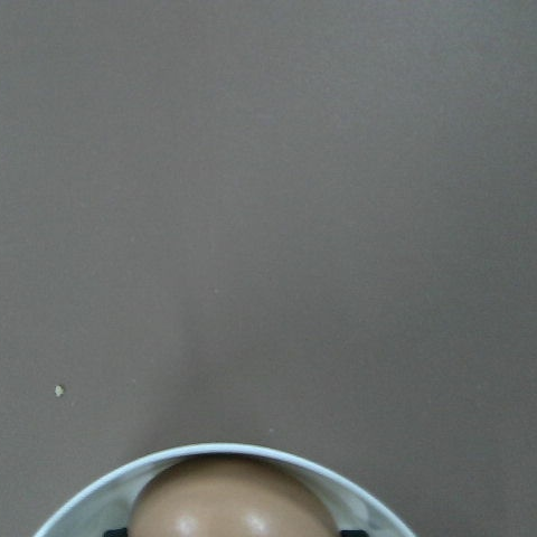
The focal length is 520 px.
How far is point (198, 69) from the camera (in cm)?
18.5
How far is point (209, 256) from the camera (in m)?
0.178
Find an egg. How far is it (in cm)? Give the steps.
Location: (214, 495)
Edge pixels: (139, 496), (316, 496)
Span in the image = 316 - 139 = 177 px
True span: about 5.3 cm
Distance = focal length * true span / span in the image = 520 * 5.3 / 177 = 15.6 cm
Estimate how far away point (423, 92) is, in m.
0.184
